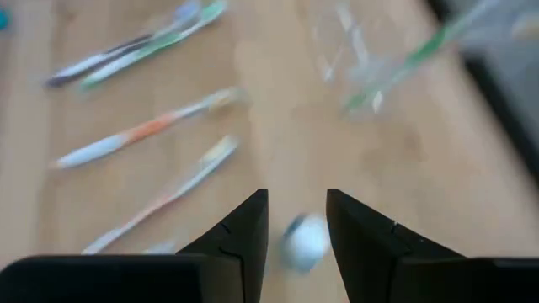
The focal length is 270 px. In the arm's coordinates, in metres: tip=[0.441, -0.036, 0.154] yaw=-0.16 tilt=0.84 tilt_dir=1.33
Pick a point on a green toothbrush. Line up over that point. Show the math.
Green toothbrush: pixel (210, 13)
Where the gripper would land: (267, 250)
Offset right in the picture ~ -0.075 m
Offset up in the picture ~ 0.264 m
Picture right, in the arm's axes = (cos(yaw), sin(yaw)) = (cos(-0.16), sin(-0.16)) = (0.987, -0.159)
Picture up, in the arm's axes = (-sin(yaw), cos(yaw)) = (0.159, 0.987)
Move = offset right * picture right + offset up * picture up = -0.075 * (0.987, -0.159) + 0.264 * (0.159, 0.987) = (-0.032, 0.272) m
New position = tip + move = (0.441, -0.036) + (-0.032, 0.272) = (0.409, 0.236) m
Length of the move = sqrt((-0.032)**2 + 0.272**2) = 0.274 m
Lined up to begin with (within 0.02 m)? 0.274 >= 0.02, so no
